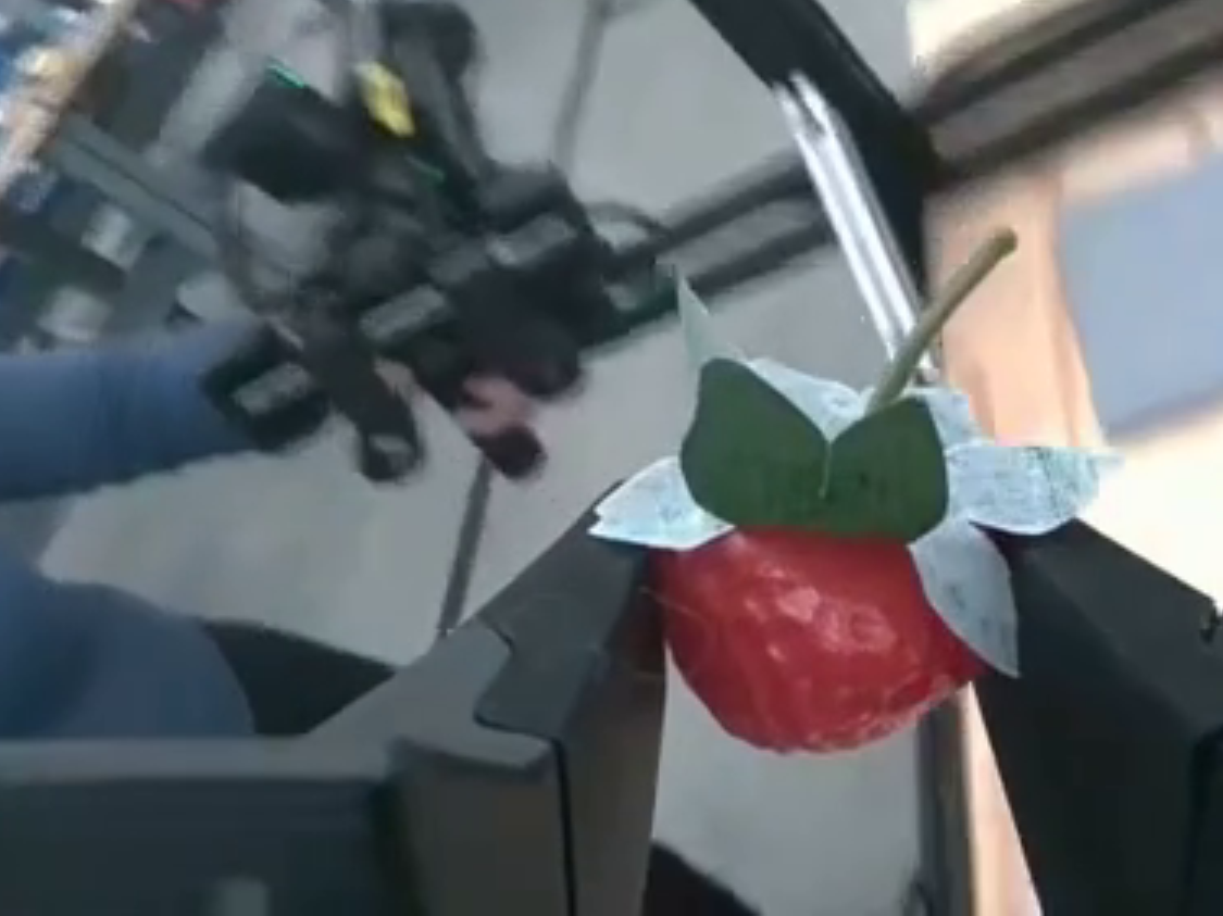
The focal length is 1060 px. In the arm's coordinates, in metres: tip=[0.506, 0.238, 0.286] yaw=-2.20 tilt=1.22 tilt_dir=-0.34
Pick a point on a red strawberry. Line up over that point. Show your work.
Red strawberry: pixel (800, 630)
Where the gripper would land: (810, 516)
Gap right in the image ≈ 0.006 m
Gap up in the image ≈ -0.020 m
Image right, in the arm's axes = (cos(yaw), sin(yaw)) = (cos(-2.20), sin(-2.20)) = (-0.589, -0.808)
Image up, in the arm's axes = (-sin(yaw), cos(yaw)) = (0.808, -0.589)
Move = gap right × image right + gap up × image up = 0.006 × (-0.589, -0.808) + (-0.020) × (0.808, -0.589) = (-0.020, 0.007) m
Goal = tip + move = (0.506, 0.238) + (-0.020, 0.007) = (0.486, 0.245) m
Distance to move = √((-0.020)² + 0.007²) = 0.021 m
Already lined up (within 0.02 m)? 0.021 ≥ 0.02, so no
